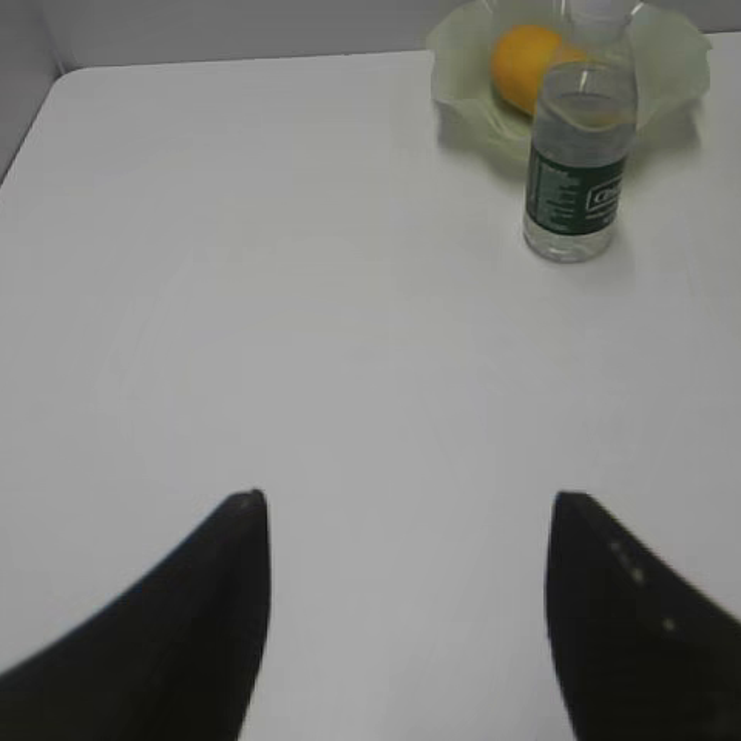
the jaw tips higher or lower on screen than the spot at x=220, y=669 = higher
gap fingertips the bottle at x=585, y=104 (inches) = 14
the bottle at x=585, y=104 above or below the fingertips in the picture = above
